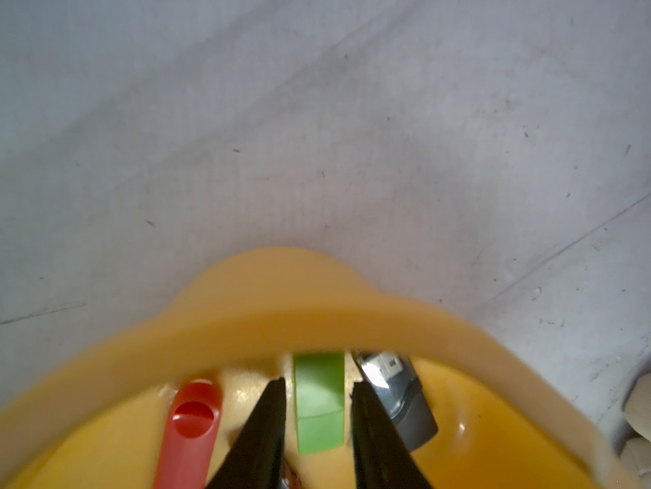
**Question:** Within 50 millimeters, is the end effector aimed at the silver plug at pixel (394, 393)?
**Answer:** Yep

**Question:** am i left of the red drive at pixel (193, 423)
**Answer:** Nope

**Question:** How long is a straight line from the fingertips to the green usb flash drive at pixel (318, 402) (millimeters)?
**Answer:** 3

